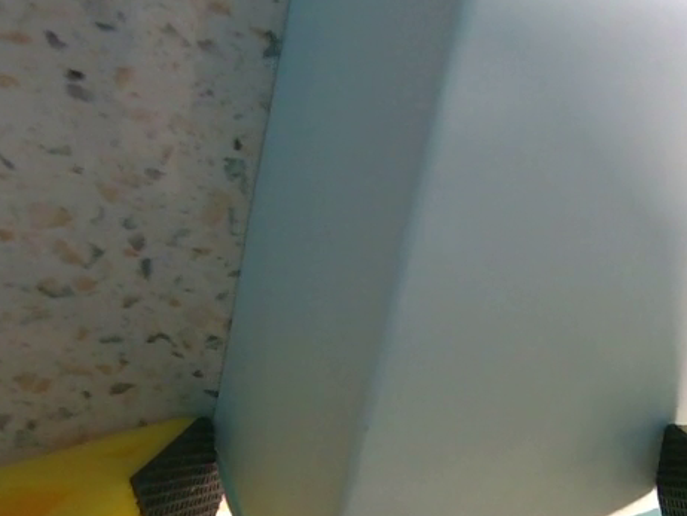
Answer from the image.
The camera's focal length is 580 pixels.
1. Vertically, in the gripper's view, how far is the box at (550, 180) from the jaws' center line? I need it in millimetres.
up by 49
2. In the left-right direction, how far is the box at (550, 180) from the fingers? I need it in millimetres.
right by 12
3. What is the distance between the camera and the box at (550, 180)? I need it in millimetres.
66
